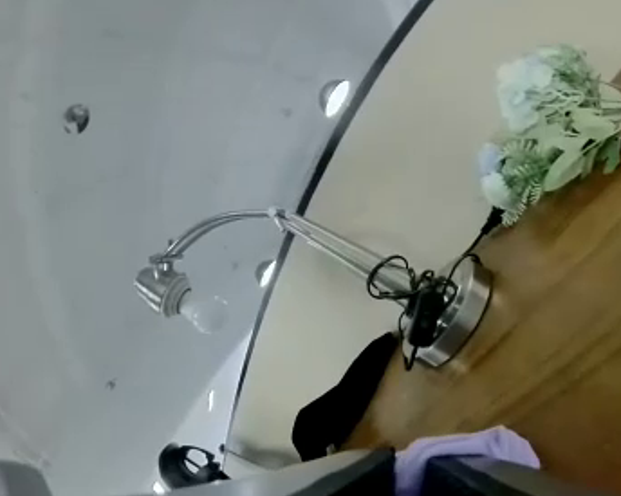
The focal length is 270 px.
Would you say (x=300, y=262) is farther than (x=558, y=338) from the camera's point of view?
Yes

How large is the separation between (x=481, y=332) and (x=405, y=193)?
23.3 centimetres

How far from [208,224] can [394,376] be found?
0.33m

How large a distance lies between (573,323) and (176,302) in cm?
40.6

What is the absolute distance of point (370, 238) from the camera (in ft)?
1.41

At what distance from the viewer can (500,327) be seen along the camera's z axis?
0.620ft

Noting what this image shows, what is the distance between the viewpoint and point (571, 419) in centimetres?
7.6

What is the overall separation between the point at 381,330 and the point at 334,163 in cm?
30.1

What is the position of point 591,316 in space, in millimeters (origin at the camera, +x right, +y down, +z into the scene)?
(163, 32, 101)

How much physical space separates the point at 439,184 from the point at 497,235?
4.24 inches

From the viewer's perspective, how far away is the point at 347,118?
0.39 m

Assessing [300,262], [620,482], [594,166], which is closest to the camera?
[620,482]

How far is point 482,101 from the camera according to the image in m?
0.30

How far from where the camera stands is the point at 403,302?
11.94 inches

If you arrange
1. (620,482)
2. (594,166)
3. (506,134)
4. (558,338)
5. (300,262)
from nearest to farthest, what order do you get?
(620,482) → (558,338) → (594,166) → (506,134) → (300,262)

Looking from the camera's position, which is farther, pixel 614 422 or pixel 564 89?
pixel 564 89

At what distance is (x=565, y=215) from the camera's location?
18.0cm

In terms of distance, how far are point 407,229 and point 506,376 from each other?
280 mm

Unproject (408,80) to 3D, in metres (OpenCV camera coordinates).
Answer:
(0.112, -0.229, 0.335)

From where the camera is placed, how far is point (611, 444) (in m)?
0.05

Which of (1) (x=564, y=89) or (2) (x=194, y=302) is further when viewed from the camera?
(2) (x=194, y=302)

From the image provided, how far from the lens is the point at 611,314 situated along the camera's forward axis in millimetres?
87

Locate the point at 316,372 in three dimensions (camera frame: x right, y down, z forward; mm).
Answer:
(2, 279, 591)
